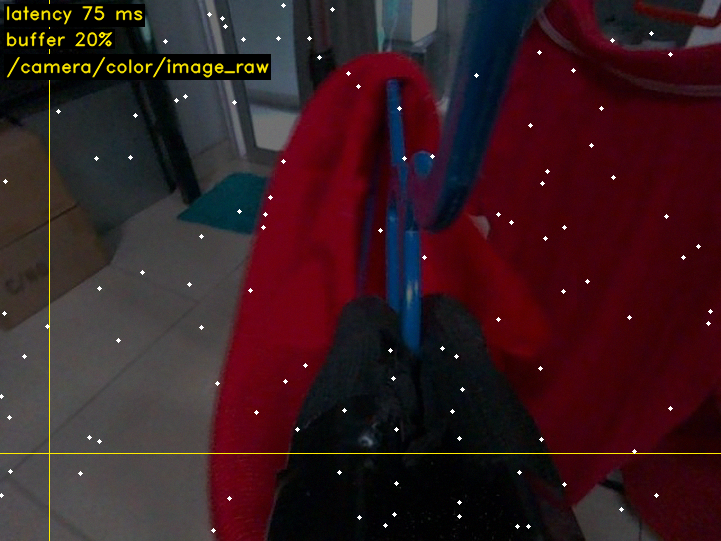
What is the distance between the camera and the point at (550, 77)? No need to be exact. Approximately 44 cm.
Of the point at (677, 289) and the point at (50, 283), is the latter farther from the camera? yep
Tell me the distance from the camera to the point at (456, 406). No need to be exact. Looks like 6 cm.
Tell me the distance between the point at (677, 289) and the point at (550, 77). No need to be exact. roughly 22 cm
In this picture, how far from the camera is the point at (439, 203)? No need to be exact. 6 cm or so.
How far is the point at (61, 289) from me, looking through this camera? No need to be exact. Maybe 129 cm.
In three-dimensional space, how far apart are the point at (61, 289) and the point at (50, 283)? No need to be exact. Close to 4 cm.
